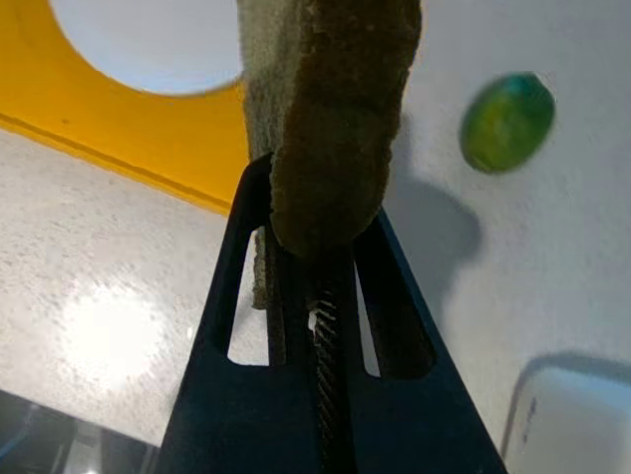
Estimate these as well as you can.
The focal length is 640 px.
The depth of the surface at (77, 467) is 121.0 centimeters.
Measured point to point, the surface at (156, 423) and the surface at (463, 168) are 33.2 centimeters apart.
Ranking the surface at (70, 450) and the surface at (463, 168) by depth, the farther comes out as the surface at (70, 450).
